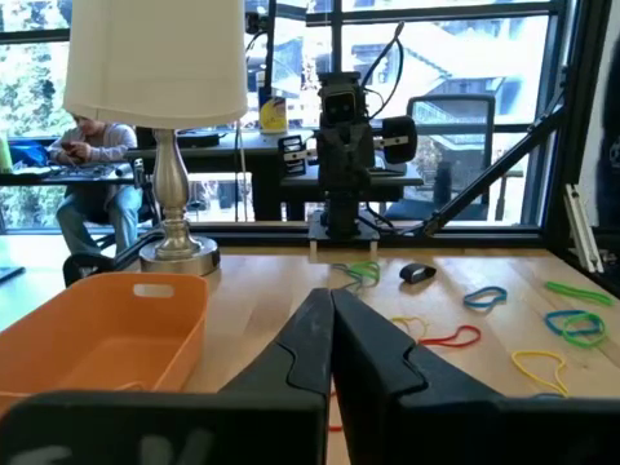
[INFO] pixel column 43, row 173 depth value: 217.3 cm
[INFO] pixel column 377, row 231 z-depth: 76.4 cm
[INFO] depth difference (pixel column 370, row 216 farther than pixel column 147, row 300): 36.4 cm
[INFO] lens-to-pixel column 136, row 359 distance: 41.9 cm
[INFO] pixel column 62, row 317 distance from lens: 39.3 cm
